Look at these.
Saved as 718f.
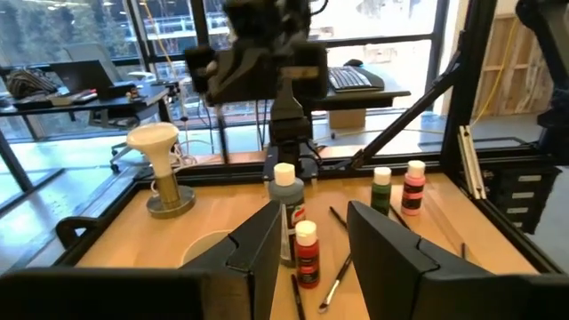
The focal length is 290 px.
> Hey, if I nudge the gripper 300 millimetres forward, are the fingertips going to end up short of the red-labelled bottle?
no
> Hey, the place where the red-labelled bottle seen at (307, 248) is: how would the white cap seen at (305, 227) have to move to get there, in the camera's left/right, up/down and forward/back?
right by 2 millimetres, down by 26 millimetres, forward by 0 millimetres
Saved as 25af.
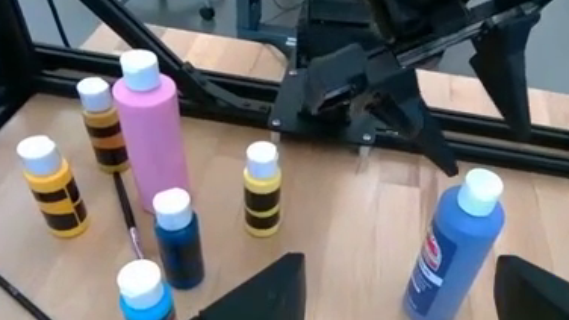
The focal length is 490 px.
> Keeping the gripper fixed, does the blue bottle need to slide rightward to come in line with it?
no
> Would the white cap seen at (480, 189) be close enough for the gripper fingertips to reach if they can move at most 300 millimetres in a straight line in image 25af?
yes
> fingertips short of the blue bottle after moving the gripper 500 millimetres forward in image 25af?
no
